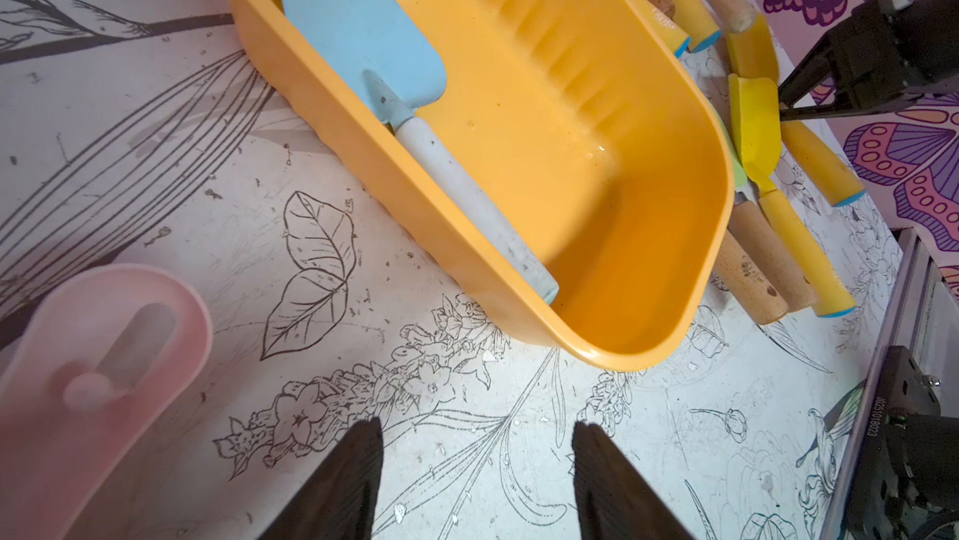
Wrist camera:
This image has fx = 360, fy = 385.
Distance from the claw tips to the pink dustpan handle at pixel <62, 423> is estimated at 0.107 meters.
